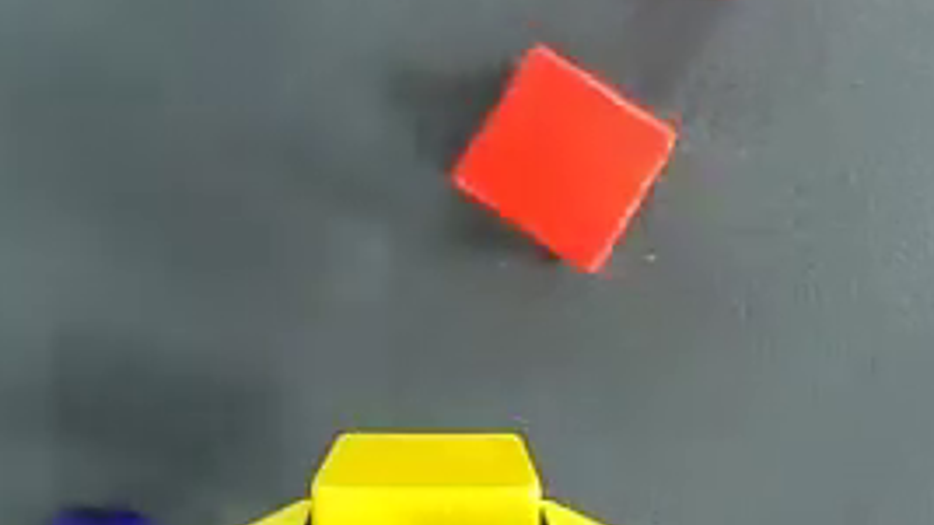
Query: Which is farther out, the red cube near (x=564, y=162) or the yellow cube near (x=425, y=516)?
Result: The red cube
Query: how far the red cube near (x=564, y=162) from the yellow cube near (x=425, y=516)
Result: 6.4 centimeters
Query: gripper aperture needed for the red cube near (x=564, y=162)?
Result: 3.0 centimeters
